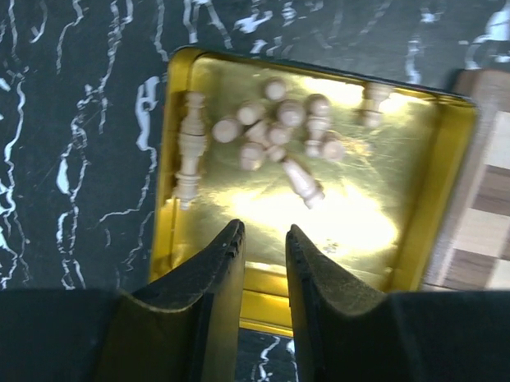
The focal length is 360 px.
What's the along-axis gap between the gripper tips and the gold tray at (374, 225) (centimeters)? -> about 6.2cm
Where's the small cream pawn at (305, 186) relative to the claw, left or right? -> right
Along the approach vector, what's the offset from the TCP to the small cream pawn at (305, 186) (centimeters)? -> about 7.0cm
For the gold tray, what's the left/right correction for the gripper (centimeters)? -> 7.8cm to the right
